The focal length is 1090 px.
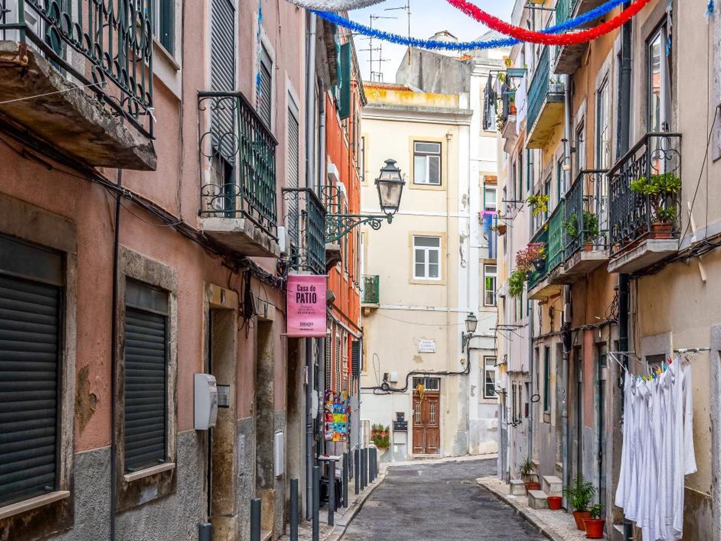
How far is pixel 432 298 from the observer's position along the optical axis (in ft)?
131

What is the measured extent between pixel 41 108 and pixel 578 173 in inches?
435

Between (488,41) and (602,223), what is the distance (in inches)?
200

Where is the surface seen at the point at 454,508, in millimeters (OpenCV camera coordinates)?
(1740, 4410, 19946)

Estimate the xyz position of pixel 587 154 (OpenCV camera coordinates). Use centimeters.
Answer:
(353, -181, 1676)

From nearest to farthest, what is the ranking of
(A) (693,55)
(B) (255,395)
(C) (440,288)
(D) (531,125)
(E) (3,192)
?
(E) (3,192), (A) (693,55), (B) (255,395), (D) (531,125), (C) (440,288)

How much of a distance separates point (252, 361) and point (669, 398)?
4.95 m

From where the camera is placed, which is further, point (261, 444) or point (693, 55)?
point (261, 444)

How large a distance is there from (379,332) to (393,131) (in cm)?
753

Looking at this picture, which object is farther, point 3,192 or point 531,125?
point 531,125

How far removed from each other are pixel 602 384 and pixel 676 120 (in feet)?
17.6

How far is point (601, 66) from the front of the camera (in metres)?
15.4

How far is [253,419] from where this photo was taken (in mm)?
12630

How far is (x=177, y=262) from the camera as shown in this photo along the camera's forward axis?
364 inches

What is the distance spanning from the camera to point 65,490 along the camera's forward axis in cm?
644

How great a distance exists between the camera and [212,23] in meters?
10.6

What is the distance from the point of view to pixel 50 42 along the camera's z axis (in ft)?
20.0

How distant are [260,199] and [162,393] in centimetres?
331

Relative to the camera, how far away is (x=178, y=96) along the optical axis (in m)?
9.13

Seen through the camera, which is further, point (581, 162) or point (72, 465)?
point (581, 162)

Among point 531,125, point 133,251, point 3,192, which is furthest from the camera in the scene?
point 531,125

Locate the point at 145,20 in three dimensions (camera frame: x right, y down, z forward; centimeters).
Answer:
(-137, -160, 713)

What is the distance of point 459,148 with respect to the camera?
134ft
